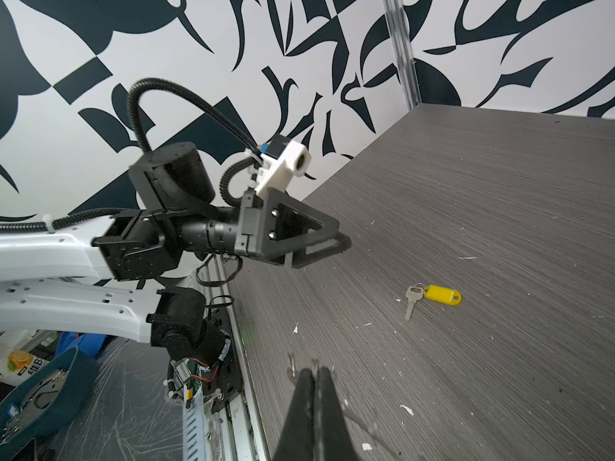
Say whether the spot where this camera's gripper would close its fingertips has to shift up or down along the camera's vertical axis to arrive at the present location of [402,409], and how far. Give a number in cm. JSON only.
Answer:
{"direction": "down", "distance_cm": 14.4}

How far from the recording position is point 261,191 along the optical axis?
0.951 feet

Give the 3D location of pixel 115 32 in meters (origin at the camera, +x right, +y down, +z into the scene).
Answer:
(-0.359, -0.349, 0.499)

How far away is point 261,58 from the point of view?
61.1cm

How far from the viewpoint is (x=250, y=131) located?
66.7 centimetres

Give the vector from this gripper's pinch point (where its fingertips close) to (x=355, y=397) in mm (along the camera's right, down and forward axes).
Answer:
(61, 151, 236)

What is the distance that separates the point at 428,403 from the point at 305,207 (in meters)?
0.250

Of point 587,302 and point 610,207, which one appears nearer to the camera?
point 587,302

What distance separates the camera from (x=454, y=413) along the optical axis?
0.272 metres

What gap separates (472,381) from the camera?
281 mm

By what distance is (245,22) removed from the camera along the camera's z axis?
571 millimetres

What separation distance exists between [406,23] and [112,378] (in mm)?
1087

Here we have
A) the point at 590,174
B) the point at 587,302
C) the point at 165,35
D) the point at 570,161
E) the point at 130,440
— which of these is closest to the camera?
the point at 587,302

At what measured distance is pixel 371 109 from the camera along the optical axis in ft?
2.536

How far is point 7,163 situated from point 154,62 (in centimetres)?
33.2

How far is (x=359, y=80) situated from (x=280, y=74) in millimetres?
231

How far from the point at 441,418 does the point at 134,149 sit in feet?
2.322

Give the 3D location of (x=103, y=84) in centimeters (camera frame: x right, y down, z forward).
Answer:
(-39.9, -26.9, 52.1)

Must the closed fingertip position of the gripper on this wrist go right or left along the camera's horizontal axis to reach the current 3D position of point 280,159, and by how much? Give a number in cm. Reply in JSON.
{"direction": "left", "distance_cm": 3.2}

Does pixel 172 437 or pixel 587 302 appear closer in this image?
pixel 587 302

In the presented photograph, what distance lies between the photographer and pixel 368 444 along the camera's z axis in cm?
29.1

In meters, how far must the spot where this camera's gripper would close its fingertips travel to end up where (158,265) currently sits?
0.280

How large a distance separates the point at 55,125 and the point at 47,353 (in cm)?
83.9

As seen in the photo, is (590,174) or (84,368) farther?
(84,368)

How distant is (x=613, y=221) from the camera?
1.037ft

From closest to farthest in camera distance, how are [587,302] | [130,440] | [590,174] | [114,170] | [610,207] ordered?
[587,302] → [610,207] → [590,174] → [130,440] → [114,170]

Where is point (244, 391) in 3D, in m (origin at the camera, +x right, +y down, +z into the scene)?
(-0.100, 0.242, 0.416)
